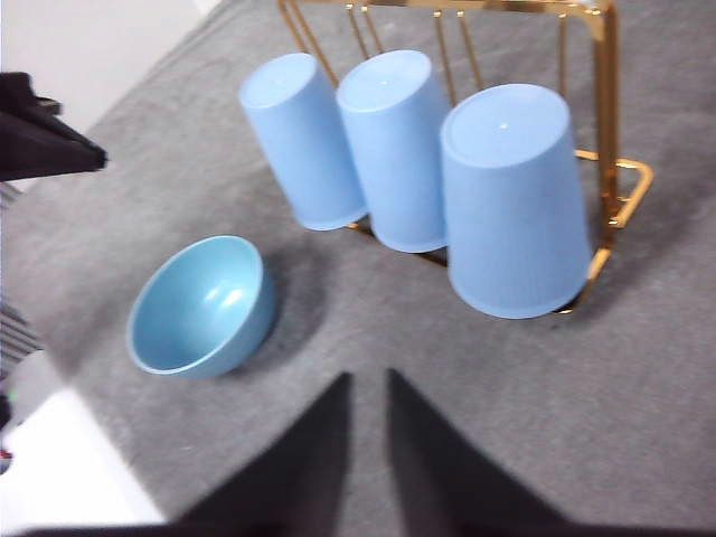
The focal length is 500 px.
Measure the gap from the fingertips to the bowl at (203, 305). I need it in inches. No need to be exact. Return JSON.
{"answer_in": 14}
